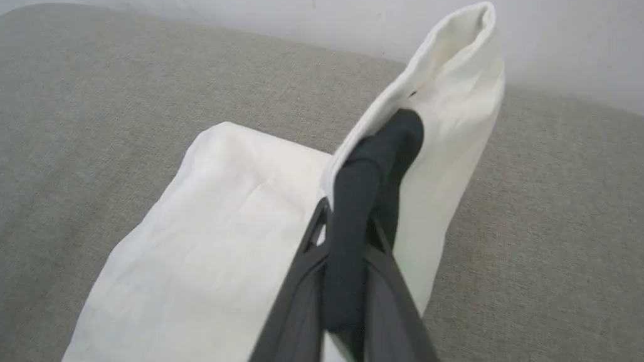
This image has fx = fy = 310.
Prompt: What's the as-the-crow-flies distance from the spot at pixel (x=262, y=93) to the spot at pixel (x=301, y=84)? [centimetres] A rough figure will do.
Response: 5cm

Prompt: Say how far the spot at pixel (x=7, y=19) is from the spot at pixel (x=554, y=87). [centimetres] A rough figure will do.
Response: 87cm

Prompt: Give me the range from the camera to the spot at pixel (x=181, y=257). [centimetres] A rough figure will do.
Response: 24cm

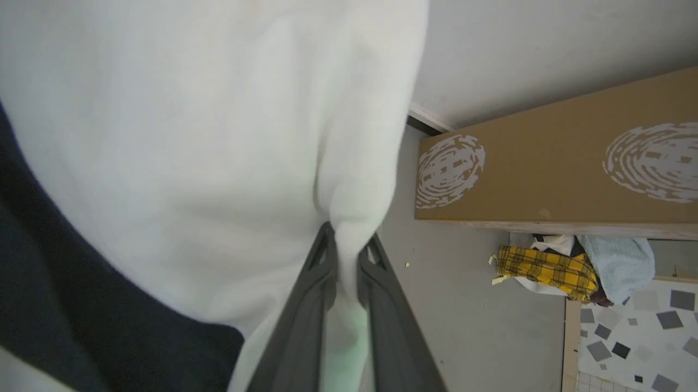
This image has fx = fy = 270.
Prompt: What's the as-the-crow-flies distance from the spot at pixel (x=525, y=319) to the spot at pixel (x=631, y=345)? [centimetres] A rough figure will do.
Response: 60cm

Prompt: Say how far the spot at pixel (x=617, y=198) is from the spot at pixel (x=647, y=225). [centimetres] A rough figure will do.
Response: 6cm

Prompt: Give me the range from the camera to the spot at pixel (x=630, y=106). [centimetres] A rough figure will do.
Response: 43cm

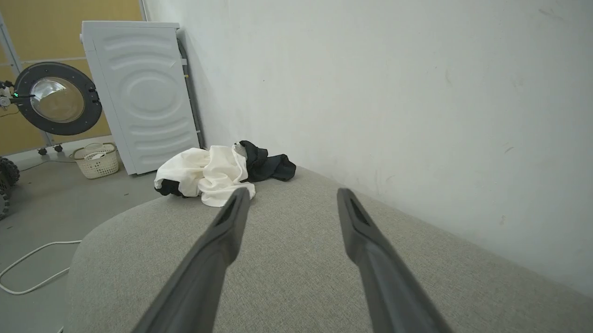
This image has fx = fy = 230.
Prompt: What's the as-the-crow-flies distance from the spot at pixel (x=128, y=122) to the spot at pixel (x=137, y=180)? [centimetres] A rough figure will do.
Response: 38cm

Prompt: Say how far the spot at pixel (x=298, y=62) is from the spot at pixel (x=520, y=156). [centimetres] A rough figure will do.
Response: 60cm

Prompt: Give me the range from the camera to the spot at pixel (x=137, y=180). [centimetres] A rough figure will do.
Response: 151cm

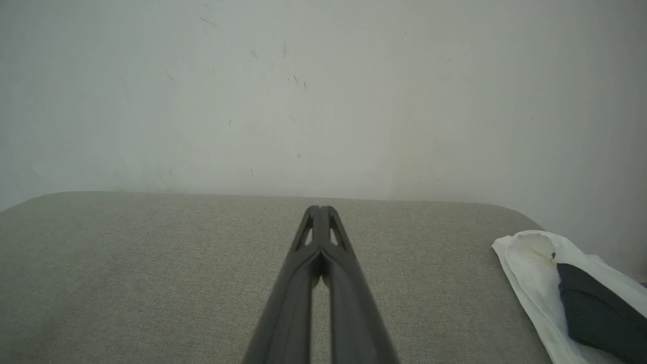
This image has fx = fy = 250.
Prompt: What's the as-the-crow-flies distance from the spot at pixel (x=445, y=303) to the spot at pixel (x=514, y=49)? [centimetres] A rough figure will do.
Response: 45cm

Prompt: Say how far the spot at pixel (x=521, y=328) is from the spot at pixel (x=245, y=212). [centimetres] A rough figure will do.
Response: 39cm

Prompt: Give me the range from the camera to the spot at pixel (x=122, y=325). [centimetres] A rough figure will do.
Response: 24cm

